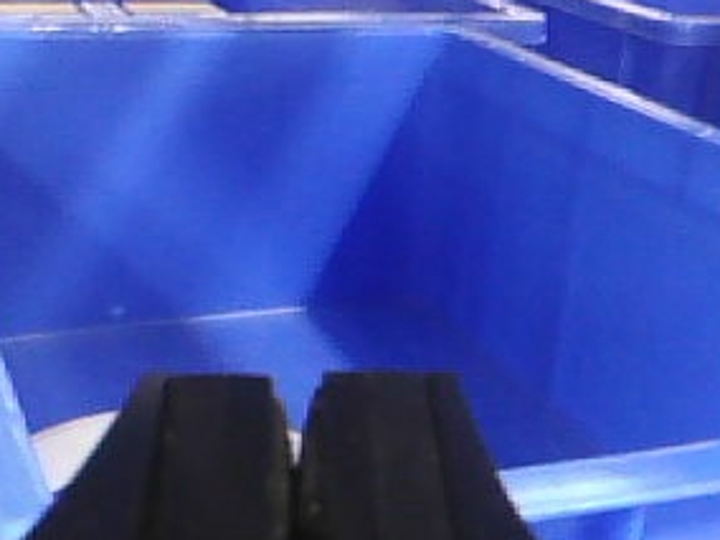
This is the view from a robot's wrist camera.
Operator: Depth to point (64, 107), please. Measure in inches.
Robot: It's 23.0 in away.
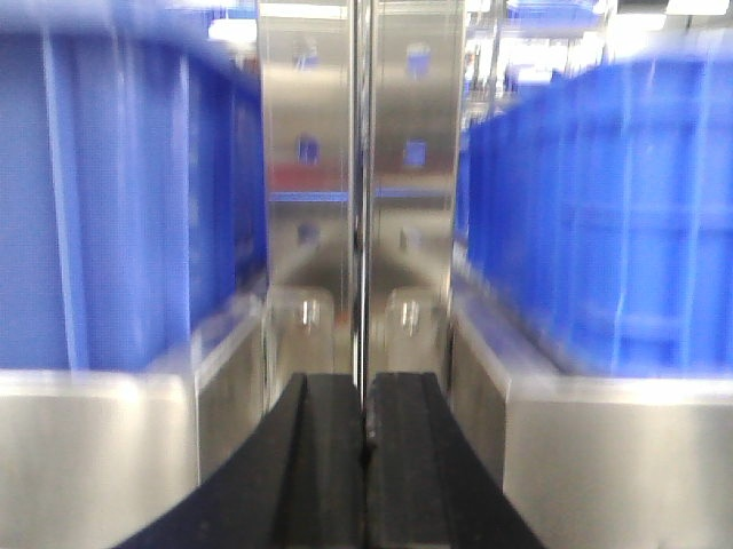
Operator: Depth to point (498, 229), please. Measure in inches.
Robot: It's 15.1 in away.
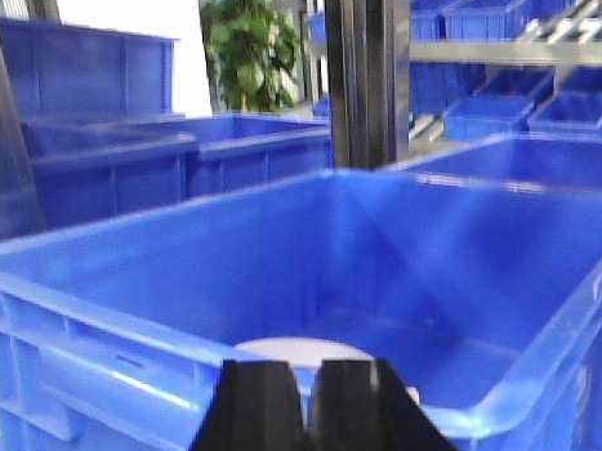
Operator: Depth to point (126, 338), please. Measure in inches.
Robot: It's 11.1 in away.
